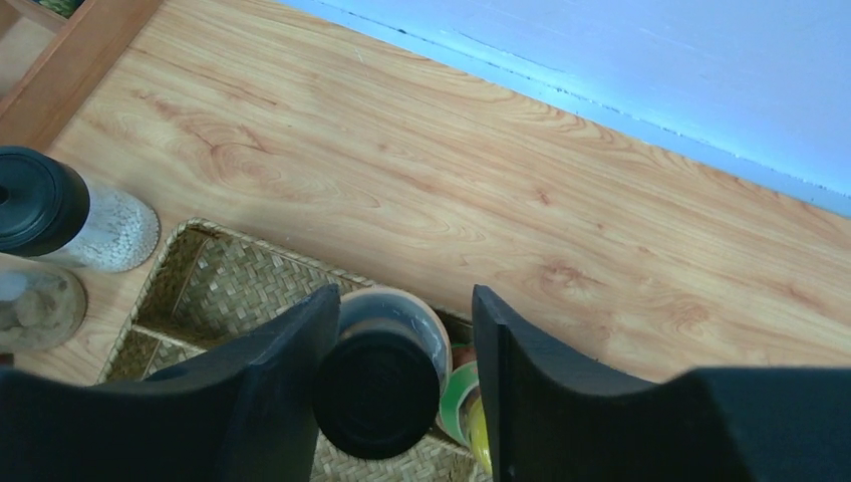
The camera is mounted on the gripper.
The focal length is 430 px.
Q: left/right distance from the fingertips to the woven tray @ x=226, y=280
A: It comes to 15.2 centimeters left.
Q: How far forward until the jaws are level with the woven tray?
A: Around 11.6 centimeters forward.
